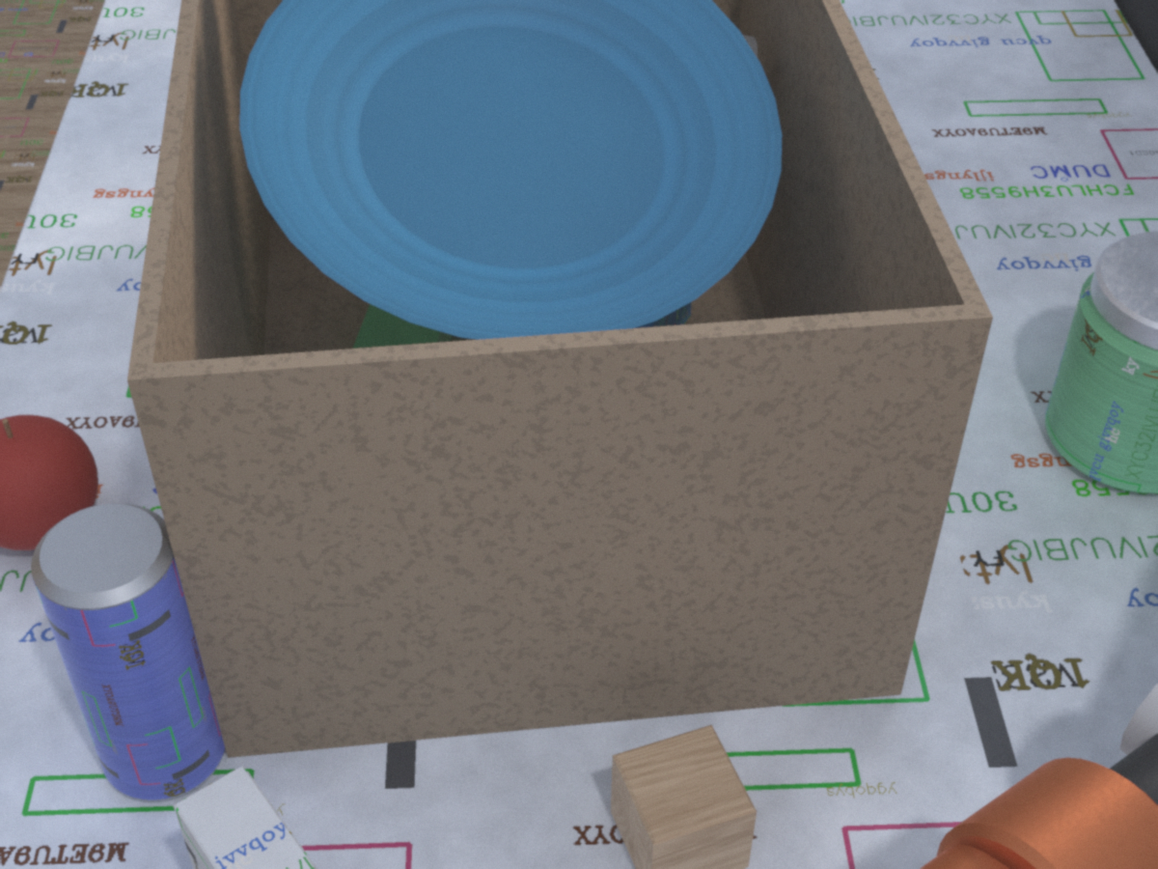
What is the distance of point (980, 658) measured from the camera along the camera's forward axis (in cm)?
71.2

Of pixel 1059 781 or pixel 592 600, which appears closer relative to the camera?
pixel 1059 781

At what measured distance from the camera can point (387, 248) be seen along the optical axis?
65.5cm

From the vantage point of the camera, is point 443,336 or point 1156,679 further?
point 443,336

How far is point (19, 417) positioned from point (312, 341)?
179mm

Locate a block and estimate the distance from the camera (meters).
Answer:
(682, 804), 0.605 meters

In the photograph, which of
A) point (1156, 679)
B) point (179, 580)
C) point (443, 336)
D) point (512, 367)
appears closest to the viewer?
point (512, 367)

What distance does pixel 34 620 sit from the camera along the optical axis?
0.726 m

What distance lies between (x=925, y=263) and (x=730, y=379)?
0.099 m

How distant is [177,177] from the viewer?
60.7cm

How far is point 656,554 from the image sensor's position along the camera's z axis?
0.612m

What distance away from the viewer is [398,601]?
0.613 m

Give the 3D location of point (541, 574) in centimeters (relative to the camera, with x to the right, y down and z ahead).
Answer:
(-1.5, 5.6, 61.2)

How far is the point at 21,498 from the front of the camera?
28.27 inches

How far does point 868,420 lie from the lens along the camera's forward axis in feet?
1.881

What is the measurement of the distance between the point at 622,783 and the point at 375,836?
109 mm

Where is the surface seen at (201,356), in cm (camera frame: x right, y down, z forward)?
(-15.5, -3.2, 63.3)

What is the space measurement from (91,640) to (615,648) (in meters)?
0.211

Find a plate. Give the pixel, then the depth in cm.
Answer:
(512, 155), 69.4 cm
